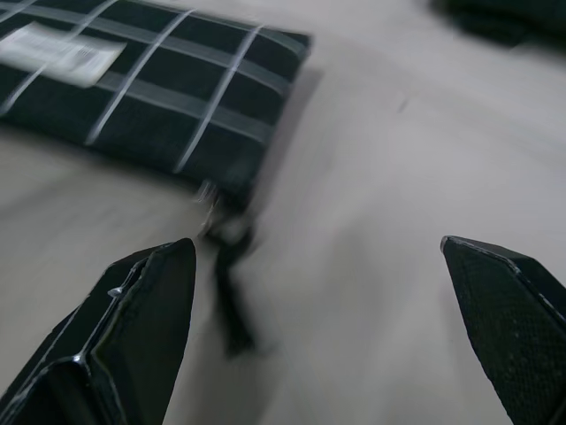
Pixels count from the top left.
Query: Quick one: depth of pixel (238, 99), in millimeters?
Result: Roughly 157mm from the viewpoint.
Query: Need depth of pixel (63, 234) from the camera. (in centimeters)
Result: Maybe 13cm.
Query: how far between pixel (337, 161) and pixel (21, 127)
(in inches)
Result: Somewhere around 5in.
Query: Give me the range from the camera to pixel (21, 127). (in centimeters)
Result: Roughly 14cm.
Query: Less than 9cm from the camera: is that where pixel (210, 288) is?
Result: no
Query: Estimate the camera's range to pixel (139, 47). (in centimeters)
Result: The depth is 16cm.
